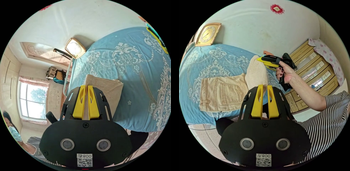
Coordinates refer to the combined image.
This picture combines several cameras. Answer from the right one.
* **range to the point at <254, 51>:** 4 feet
* **range to the point at <302, 70>:** 6 feet
* **range to the point at <296, 61>:** 6 feet
* **range to the point at <223, 99>:** 1 foot
* **range to the point at <305, 108>:** 6 feet
* **the point at <280, 108> compared to the point at <226, 92>, nearer:** the point at <280, 108>
* **dist the point at <296, 61> to the point at <223, 99>:** 8 feet
